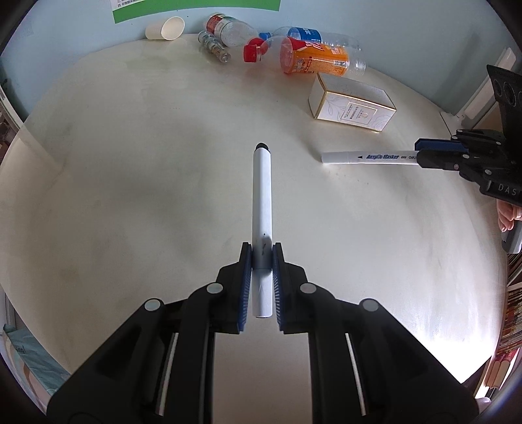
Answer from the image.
Q1. Would a ruler show the white marker as wider than 30 mm? Format: JSON
A1. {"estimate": false}

Q2. What distance is there between the table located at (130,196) and the white marker located at (262,209)? Report lengths in millimeters. Roughly is fine. Format: JSON
A2. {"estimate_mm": 161}

Q3. I'd like to know which is nearer the camera: the white marker or the table. Format: JSON
A3. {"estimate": "white marker"}

